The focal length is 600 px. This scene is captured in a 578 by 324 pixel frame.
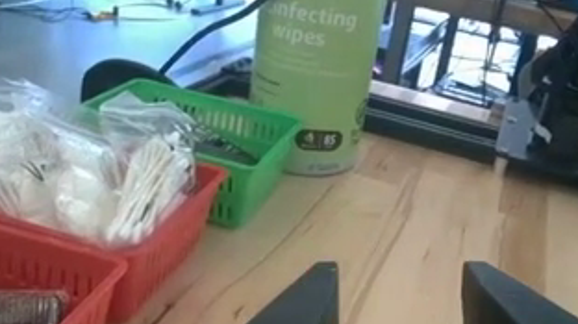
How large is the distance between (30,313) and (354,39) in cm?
30.9

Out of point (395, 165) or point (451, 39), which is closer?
point (395, 165)

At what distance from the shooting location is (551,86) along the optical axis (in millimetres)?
570

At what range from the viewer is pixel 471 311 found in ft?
0.31

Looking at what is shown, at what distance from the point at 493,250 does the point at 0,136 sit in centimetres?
34.5

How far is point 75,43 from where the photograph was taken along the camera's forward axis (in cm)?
365.3

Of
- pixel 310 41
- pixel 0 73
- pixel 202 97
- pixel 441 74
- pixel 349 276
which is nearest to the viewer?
pixel 349 276

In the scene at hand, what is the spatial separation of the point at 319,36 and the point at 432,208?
0.17 m

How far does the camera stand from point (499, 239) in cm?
46.6

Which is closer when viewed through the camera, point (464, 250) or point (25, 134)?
point (25, 134)

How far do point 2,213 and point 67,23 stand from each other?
3992 millimetres

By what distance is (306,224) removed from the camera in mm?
455

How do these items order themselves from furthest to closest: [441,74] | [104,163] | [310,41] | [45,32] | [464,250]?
[45,32], [441,74], [310,41], [464,250], [104,163]

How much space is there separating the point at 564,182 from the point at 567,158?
0.080 ft

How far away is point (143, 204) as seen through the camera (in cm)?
31.9

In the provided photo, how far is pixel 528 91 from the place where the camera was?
0.62m

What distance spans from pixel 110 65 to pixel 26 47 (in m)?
3.24

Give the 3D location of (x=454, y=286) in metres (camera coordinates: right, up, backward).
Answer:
(0.114, -0.085, -0.401)

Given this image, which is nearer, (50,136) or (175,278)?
(50,136)

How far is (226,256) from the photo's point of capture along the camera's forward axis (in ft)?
1.33

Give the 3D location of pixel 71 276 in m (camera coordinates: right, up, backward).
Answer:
(-0.104, -0.056, -0.301)

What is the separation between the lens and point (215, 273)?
0.39 metres

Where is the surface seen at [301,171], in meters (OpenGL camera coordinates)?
(0.012, -0.008, -0.526)
